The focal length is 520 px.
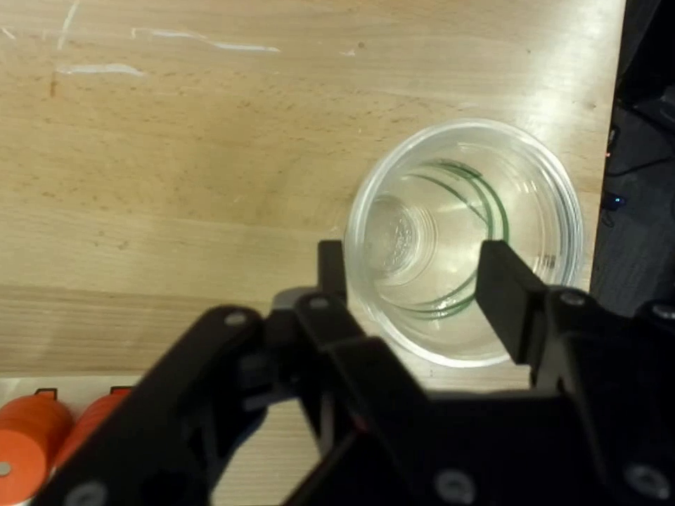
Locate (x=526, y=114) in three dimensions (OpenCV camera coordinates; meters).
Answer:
(0.124, -0.091, 0.340)

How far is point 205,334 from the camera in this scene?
10.9 cm

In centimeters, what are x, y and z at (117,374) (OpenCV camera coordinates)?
(-12.8, 7.1, 30.0)

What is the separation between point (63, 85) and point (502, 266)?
264 mm

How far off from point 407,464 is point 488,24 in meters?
0.33

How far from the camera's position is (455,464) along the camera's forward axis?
0.226ft

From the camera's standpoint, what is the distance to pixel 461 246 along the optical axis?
309mm

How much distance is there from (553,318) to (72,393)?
0.28 m

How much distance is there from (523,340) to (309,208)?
19.7 centimetres

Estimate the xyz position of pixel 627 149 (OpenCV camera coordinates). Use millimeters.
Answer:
(825, -295, 1472)

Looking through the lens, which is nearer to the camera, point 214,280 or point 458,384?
point 214,280

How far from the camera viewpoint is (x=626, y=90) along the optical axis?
142.8 centimetres

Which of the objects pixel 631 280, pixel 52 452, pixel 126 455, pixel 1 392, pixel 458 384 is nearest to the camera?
pixel 126 455

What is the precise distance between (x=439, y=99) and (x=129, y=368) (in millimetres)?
251

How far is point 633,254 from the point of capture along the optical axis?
1.49 m

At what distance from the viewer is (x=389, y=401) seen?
0.08 metres

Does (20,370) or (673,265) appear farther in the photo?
(673,265)

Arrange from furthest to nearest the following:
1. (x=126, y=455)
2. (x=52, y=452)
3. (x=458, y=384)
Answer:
(x=458, y=384) > (x=52, y=452) > (x=126, y=455)

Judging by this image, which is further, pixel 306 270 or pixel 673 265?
pixel 673 265

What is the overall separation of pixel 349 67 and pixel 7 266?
22.9 centimetres

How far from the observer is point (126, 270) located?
299 mm

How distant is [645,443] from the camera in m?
0.07

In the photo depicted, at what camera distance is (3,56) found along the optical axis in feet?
0.94
